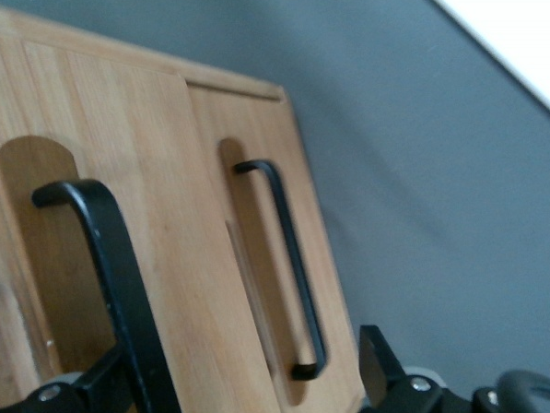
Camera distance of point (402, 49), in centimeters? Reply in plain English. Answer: The distance between the lens and point (402, 49) is 31.8 centimeters.
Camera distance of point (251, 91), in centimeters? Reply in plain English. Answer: The distance between the lens and point (251, 91) is 31.9 centimeters.
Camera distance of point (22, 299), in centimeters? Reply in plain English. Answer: The distance between the lens and point (22, 299) is 13.0 centimeters.
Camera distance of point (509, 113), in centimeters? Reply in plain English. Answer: The distance between the lens and point (509, 113) is 28.8 centimeters.
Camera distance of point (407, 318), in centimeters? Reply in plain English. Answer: The distance between the lens and point (407, 318) is 35.7 centimeters.
